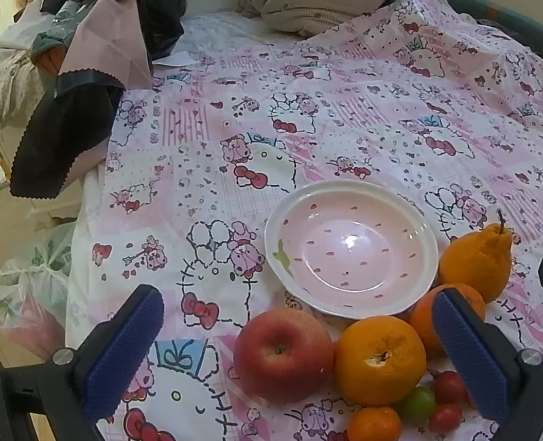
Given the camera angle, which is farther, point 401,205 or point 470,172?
point 470,172

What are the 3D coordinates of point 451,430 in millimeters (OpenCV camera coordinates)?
(147, 185, 193)

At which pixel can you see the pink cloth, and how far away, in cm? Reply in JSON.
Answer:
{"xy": [398, 115], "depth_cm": 55.3}

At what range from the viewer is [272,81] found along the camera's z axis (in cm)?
65.3

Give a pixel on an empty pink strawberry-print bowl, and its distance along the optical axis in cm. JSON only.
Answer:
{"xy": [351, 248], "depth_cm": 36.9}

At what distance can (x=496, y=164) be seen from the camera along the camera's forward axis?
448mm

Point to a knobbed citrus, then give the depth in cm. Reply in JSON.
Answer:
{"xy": [476, 261], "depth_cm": 26.6}

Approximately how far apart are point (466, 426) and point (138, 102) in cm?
69.3

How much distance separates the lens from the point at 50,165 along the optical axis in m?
0.43

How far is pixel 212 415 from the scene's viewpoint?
0.23 meters

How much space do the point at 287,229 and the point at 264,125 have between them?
251mm

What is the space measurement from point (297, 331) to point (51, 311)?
2.050ft

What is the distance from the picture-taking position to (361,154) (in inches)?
19.23

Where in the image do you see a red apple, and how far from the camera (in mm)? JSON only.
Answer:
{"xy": [284, 353], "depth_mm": 222}

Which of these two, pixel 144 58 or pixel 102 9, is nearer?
pixel 102 9

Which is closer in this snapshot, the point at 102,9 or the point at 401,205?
the point at 401,205

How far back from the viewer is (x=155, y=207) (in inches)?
15.68

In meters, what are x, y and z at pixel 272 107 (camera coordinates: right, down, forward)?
(-0.001, -0.214, 0.576)

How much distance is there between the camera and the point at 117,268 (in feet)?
1.08

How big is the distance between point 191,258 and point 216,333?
9.8cm

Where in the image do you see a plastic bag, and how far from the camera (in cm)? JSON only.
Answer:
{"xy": [31, 290], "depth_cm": 57.5}

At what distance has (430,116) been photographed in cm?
54.9
